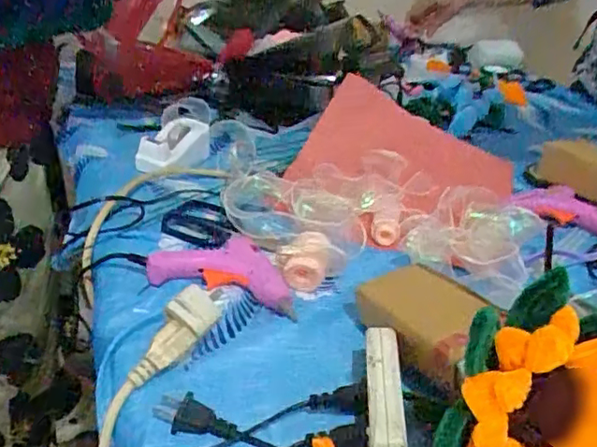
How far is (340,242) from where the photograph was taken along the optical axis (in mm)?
570

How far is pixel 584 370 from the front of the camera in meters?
0.35

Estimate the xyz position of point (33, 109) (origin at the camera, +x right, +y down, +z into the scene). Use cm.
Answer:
(-37.0, -15.9, 83.3)

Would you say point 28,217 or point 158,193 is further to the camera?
point 28,217

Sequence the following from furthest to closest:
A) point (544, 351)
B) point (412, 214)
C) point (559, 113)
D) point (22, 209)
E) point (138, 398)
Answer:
point (559, 113), point (22, 209), point (412, 214), point (138, 398), point (544, 351)

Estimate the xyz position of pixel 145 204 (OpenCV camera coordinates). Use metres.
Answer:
(-0.169, -0.021, 0.661)

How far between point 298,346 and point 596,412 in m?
0.22

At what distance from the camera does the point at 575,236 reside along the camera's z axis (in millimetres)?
655

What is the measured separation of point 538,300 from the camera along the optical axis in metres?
0.34

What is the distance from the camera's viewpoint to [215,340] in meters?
0.47

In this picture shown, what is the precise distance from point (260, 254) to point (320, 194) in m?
0.11

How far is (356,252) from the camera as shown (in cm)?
57.0

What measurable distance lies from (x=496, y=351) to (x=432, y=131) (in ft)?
2.13

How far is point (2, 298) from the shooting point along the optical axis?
82.2 centimetres

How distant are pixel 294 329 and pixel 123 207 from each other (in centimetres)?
25.5

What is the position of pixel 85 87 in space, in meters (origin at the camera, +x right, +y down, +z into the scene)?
(-0.363, -0.232, 1.019)

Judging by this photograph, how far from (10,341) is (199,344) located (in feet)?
1.72

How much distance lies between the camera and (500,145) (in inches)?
40.63

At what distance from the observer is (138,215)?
0.65 meters

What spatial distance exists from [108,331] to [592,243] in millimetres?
503

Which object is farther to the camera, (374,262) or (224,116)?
(224,116)

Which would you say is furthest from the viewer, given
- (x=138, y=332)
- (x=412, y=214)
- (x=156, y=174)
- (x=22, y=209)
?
(x=22, y=209)

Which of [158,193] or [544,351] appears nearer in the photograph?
[544,351]
